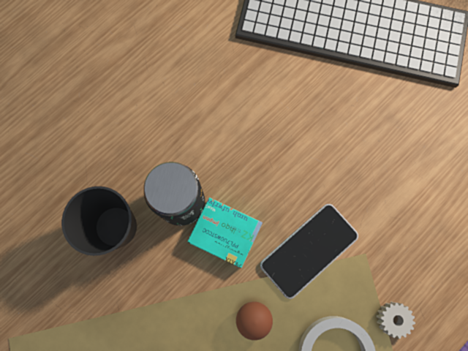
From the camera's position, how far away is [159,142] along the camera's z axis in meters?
0.70

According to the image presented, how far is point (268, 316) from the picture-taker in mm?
613

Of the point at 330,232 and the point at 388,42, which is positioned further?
the point at 388,42

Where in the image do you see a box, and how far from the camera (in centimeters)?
[224,232], 65.0 centimeters

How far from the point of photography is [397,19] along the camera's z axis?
728mm

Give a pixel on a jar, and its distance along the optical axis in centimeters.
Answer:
(174, 193), 55.7 centimeters

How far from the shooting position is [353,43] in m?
0.72

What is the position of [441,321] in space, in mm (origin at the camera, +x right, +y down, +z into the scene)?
(297, 209, 656)

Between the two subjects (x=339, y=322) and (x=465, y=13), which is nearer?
(x=339, y=322)

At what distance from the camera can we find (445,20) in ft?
2.39

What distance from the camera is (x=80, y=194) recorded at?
0.58 meters

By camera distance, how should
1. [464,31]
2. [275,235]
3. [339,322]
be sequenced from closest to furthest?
[339,322], [275,235], [464,31]

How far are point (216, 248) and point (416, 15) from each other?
48.5 centimetres

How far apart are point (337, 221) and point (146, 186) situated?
28.7 centimetres

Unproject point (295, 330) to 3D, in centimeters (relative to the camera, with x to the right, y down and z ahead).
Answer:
(8.8, 21.9, 64.9)

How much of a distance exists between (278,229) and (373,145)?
0.646ft

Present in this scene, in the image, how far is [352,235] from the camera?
0.67m

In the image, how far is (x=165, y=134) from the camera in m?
0.70

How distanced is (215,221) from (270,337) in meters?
0.18
